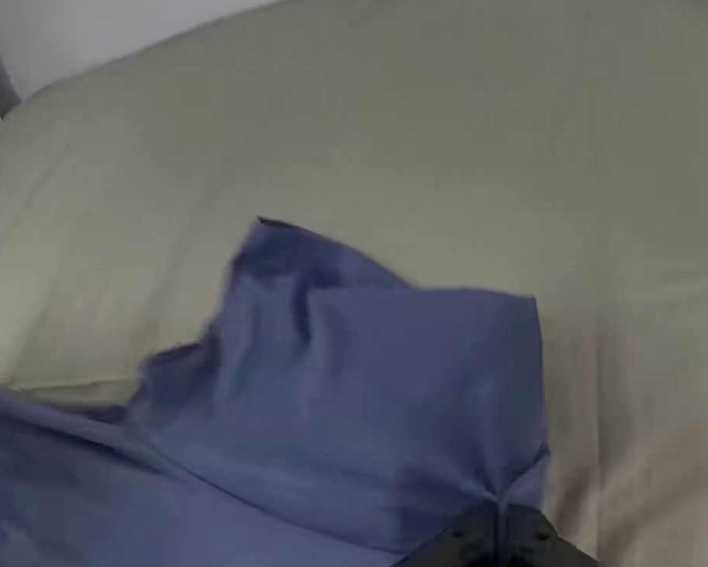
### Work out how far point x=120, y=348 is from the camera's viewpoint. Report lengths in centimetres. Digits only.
26.3

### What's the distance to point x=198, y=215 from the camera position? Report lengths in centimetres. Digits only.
32.1

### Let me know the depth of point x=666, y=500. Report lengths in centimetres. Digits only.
12.1

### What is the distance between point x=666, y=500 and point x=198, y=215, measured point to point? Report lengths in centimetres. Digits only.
33.2

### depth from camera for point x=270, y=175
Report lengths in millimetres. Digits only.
325

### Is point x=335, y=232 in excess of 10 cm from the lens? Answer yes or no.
Yes.

